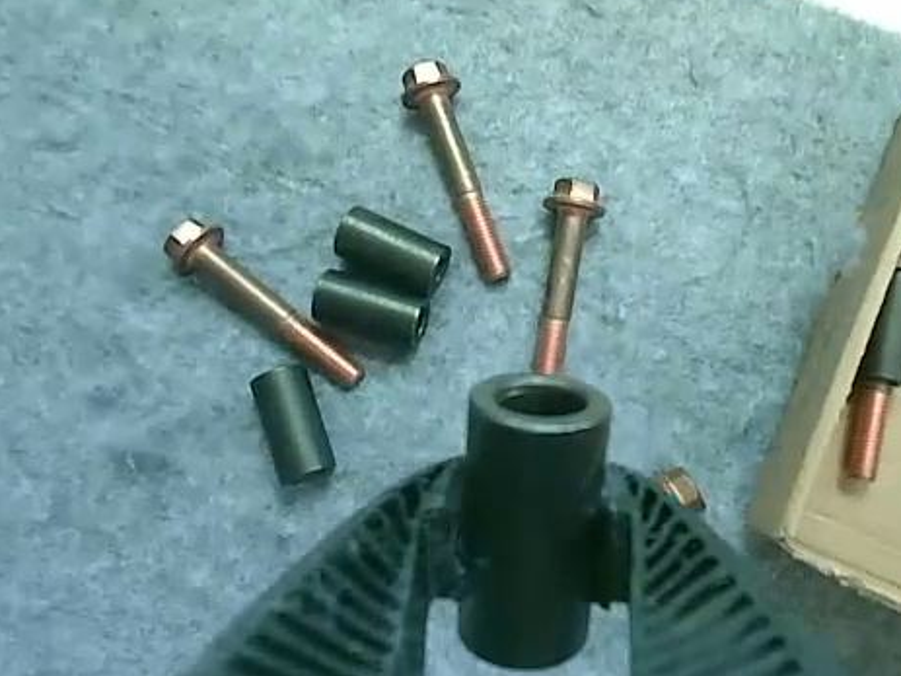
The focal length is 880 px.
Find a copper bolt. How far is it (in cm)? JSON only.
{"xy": [193, 244], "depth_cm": 28.0}
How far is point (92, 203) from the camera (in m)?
0.30
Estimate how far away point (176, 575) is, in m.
0.28
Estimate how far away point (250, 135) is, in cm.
30.2
